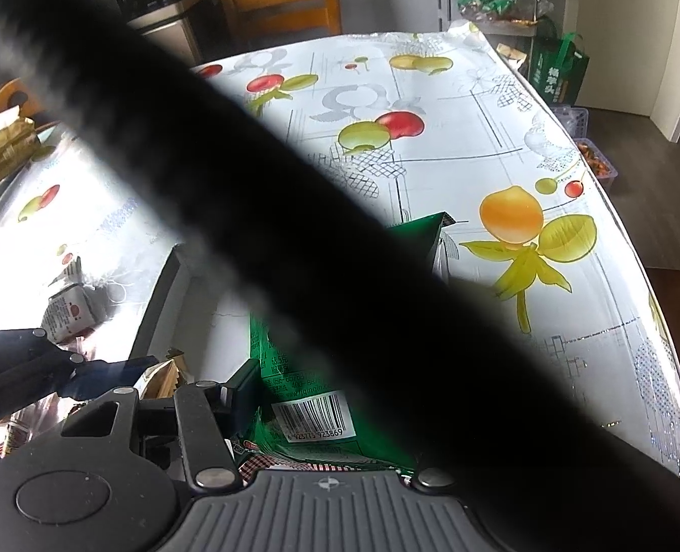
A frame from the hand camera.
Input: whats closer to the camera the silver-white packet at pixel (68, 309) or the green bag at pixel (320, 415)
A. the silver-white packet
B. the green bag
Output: B. the green bag
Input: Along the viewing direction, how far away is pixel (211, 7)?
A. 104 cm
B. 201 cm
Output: A. 104 cm
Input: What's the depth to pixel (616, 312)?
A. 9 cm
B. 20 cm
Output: B. 20 cm
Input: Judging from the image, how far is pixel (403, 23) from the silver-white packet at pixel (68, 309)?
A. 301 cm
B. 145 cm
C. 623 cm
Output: B. 145 cm
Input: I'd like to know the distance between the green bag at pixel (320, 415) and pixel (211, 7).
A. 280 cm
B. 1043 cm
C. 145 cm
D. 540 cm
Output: C. 145 cm
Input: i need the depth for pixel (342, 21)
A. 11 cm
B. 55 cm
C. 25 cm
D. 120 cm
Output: D. 120 cm
